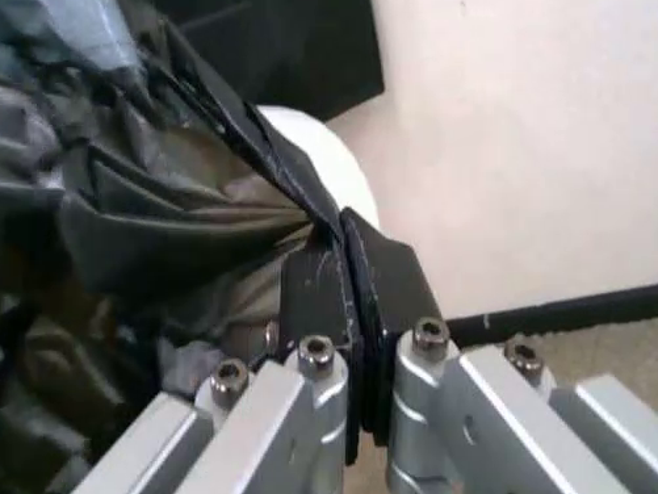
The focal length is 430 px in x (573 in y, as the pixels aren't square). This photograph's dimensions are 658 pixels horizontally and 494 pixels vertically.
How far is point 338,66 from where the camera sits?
44.3cm

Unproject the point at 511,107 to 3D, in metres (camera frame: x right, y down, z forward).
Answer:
(0.206, -0.121, 0.503)

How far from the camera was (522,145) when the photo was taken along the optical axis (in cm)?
53.1

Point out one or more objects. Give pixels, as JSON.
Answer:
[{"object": "trash bin", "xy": [321, 151]}]

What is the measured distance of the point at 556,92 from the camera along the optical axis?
491 millimetres

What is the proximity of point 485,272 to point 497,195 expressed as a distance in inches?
4.60

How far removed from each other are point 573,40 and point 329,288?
1.498 ft

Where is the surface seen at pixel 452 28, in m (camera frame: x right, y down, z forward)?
(0.127, -0.172, 0.452)

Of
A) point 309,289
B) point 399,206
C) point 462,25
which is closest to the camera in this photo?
point 309,289

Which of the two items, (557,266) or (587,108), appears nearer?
(587,108)

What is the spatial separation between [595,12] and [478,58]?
0.11 meters

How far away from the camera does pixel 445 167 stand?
553 millimetres

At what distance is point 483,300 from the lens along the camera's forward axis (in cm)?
69.8

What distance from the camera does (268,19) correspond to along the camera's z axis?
415 millimetres

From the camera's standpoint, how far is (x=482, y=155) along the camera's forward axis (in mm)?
541

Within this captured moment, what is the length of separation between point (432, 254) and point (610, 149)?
23.4cm

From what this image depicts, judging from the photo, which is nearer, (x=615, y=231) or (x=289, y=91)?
(x=289, y=91)

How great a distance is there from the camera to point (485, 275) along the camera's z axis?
26.21 inches
